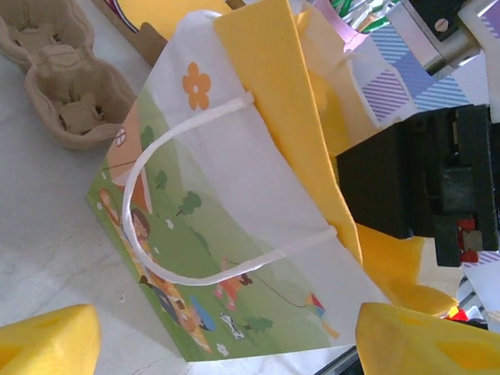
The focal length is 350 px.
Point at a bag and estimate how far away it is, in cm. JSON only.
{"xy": [222, 176], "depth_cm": 19.6}
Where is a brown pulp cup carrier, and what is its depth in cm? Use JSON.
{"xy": [81, 97], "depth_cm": 41.2}
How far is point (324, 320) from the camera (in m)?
0.20
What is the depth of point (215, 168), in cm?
19.8
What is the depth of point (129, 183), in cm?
17.1
